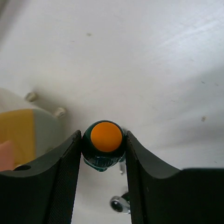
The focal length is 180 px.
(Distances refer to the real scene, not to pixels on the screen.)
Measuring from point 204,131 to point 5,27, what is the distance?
604 mm

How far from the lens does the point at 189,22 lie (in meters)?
0.24

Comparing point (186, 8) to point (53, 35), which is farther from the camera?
point (53, 35)

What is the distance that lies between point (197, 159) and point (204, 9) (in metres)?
0.21

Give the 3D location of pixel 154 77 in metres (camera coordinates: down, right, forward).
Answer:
(-0.055, 0.066, 0.289)

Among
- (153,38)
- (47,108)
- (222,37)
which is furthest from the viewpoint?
(47,108)

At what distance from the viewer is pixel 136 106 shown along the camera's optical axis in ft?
1.05

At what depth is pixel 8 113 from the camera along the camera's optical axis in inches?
12.33

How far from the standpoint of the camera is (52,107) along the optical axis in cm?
48.3

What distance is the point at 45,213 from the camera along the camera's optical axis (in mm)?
67

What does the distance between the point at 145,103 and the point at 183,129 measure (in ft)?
0.24

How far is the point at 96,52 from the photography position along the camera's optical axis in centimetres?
34.9

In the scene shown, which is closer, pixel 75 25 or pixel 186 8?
pixel 186 8

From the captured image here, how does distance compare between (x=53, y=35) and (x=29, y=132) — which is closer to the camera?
(x=29, y=132)

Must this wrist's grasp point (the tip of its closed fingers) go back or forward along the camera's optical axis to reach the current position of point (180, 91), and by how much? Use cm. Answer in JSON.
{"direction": "forward", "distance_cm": 11.9}

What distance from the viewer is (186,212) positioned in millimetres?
35

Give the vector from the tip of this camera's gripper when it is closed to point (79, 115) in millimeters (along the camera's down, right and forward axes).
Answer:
(-12, -68, 273)

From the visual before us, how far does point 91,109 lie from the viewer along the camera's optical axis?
1.287ft

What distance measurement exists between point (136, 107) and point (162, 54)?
3.80 inches

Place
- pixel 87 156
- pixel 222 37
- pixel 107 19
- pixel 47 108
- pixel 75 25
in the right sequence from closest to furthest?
1. pixel 87 156
2. pixel 222 37
3. pixel 107 19
4. pixel 75 25
5. pixel 47 108

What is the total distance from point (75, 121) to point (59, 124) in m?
0.04

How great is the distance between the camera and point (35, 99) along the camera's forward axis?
518 mm

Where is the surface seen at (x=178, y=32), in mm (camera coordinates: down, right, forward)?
(-110, 92, 252)

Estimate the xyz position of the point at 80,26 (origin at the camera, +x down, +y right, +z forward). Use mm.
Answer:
(-169, -63, 361)

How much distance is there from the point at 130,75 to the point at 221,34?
0.464 feet

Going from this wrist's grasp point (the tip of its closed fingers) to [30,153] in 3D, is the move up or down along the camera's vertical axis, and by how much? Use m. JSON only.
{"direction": "down", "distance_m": 0.063}

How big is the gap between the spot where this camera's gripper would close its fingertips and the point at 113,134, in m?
0.02
